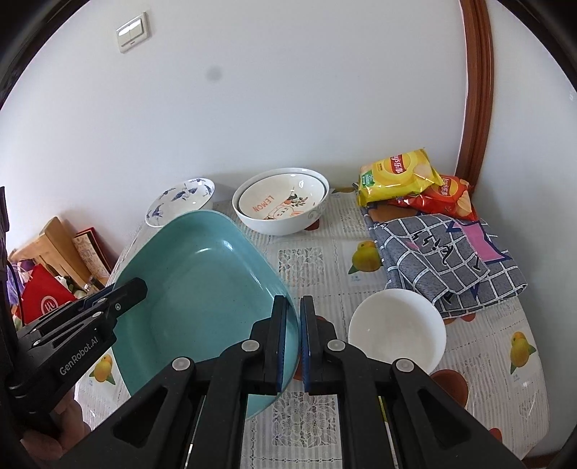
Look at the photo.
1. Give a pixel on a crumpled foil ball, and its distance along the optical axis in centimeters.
Not in frame.
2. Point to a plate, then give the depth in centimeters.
[202, 289], 15 cm
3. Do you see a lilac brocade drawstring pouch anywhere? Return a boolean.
False
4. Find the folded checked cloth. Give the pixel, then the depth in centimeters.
[447, 260], 31 cm
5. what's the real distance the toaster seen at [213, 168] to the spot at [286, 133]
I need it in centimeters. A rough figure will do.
Not visible.
